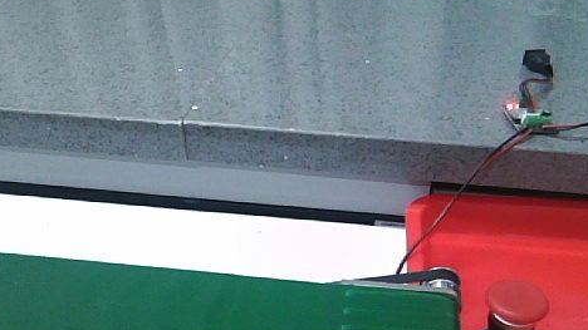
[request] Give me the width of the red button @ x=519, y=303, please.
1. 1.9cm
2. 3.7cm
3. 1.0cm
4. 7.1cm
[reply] 2
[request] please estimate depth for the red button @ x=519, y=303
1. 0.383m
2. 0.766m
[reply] 1
